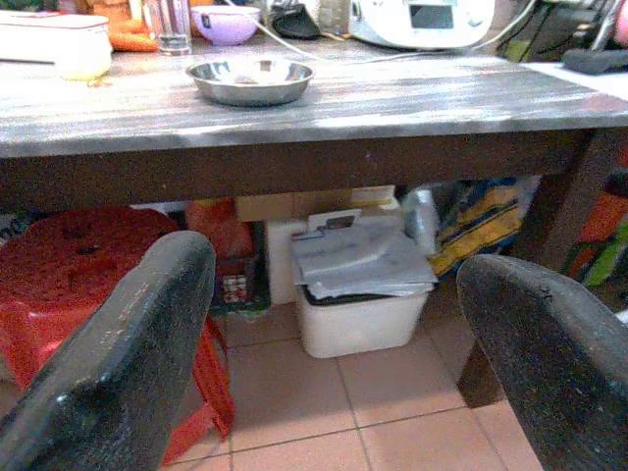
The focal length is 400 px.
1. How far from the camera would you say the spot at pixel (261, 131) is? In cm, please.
40.0 cm.
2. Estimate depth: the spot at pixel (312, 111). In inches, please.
17.9 in.
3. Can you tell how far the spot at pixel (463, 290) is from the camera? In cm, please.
10.5 cm.
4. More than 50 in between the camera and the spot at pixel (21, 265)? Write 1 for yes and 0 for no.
0
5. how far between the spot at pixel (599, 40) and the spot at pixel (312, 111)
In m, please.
0.726 m.
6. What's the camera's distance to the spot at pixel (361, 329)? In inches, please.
39.4 in.
